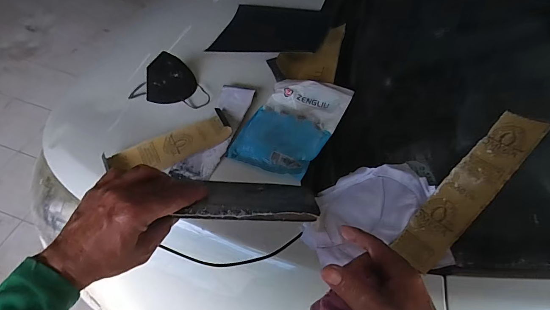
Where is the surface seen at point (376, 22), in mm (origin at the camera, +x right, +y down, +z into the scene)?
(256, -334, 836)

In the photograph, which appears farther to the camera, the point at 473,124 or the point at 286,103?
the point at 286,103

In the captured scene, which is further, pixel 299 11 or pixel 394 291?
pixel 299 11

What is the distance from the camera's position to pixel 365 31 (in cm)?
82.0

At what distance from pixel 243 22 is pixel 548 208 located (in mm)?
789

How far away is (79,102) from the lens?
0.790 m

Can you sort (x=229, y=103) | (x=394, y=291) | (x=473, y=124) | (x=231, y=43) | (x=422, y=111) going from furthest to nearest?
(x=231, y=43)
(x=229, y=103)
(x=422, y=111)
(x=473, y=124)
(x=394, y=291)

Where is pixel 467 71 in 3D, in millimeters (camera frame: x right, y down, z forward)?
(374, -162, 643)

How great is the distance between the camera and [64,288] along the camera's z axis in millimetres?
309

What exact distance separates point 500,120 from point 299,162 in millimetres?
327

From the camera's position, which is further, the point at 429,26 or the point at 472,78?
the point at 429,26

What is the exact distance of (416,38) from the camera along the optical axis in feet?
2.452

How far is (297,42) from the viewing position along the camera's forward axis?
0.861 metres

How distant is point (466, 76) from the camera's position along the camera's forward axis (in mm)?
636

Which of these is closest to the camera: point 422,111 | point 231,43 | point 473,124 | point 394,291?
point 394,291

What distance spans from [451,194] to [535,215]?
0.235 meters

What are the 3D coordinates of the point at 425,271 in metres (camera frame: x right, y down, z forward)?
(0.204, 0.157, 0.447)

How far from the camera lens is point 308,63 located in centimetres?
74.3

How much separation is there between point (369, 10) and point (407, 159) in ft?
1.617

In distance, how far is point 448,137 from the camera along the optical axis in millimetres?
551

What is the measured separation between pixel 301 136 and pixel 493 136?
307 mm

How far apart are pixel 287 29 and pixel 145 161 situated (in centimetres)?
51.0

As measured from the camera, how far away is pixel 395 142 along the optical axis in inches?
23.39
